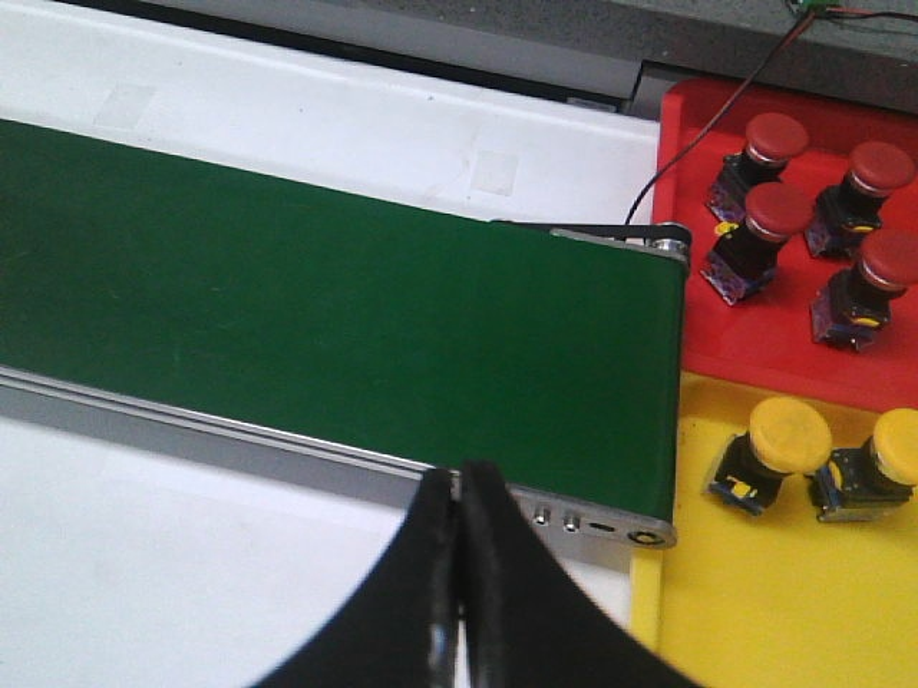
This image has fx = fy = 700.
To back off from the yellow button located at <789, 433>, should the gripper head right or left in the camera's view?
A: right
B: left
B
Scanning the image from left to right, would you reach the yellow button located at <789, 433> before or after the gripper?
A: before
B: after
B
